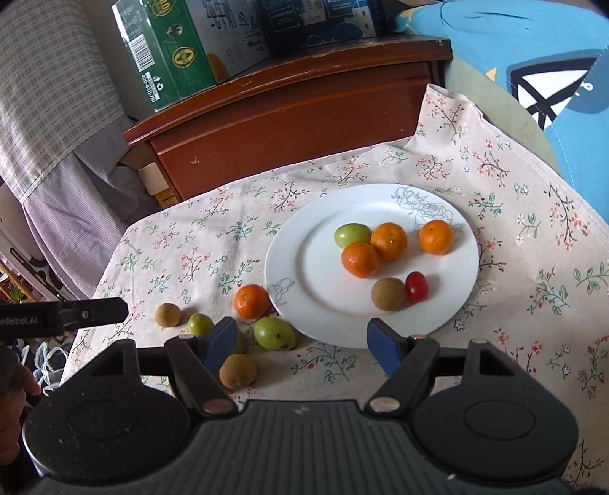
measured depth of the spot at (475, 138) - 10 inches
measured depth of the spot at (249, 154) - 16 inches
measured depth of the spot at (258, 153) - 16 inches
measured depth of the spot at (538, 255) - 7 inches
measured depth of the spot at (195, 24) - 10 inches
